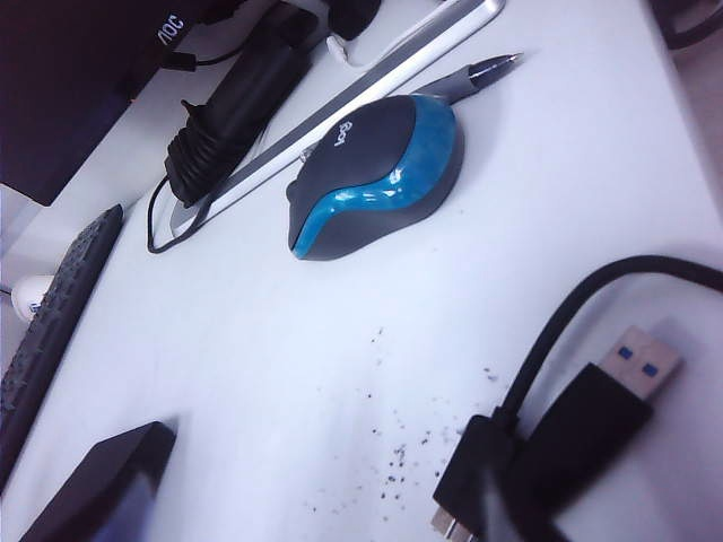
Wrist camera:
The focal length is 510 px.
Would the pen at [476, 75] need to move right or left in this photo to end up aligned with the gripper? Left
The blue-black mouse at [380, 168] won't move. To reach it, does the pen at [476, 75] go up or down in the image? Down
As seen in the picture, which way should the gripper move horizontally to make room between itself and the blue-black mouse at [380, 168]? Left
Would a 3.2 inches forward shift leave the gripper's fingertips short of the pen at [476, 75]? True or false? True
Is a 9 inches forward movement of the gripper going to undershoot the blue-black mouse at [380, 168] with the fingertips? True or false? False
